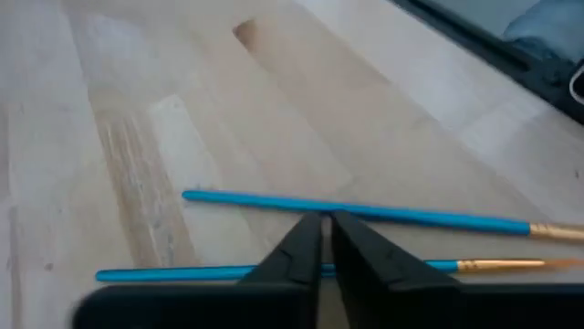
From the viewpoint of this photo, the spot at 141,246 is 0.115 meters away.
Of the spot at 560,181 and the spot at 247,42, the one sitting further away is the spot at 247,42.
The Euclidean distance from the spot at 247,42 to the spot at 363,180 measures 0.097 meters.
